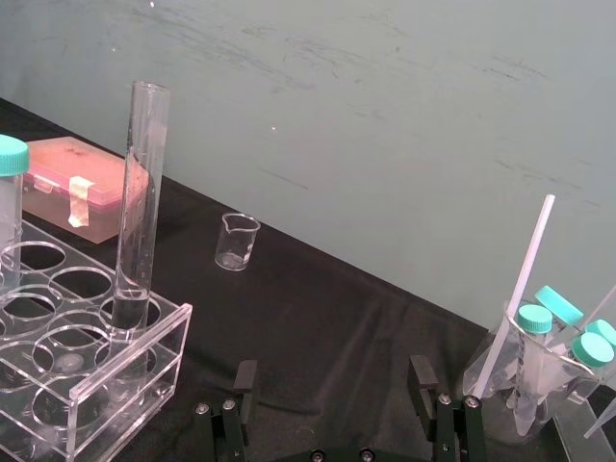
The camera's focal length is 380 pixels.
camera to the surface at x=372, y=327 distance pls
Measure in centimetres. around 38.5 cm
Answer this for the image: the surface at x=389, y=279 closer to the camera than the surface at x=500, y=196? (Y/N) N
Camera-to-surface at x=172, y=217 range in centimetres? around 44.7 cm
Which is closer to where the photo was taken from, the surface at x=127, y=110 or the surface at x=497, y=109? the surface at x=497, y=109
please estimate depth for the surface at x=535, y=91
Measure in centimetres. around 59.3 cm
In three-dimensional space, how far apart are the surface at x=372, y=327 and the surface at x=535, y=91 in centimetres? around 48.2 cm
